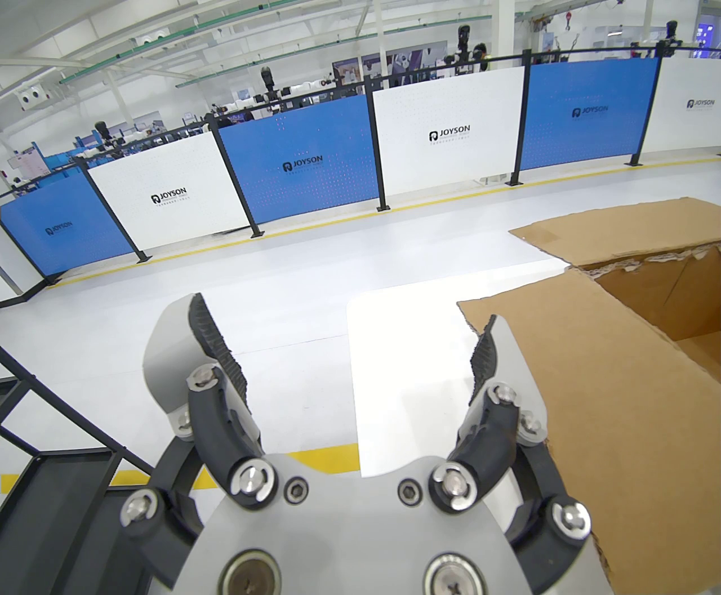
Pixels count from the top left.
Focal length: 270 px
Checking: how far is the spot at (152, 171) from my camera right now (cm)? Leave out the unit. 252.4
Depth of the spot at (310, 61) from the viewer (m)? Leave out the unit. 5.898
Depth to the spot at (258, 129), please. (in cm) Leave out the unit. 240.1
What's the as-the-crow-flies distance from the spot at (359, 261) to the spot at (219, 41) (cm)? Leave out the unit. 674.1
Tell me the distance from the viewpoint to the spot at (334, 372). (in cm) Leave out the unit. 127.7
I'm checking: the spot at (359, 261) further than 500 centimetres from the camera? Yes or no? no
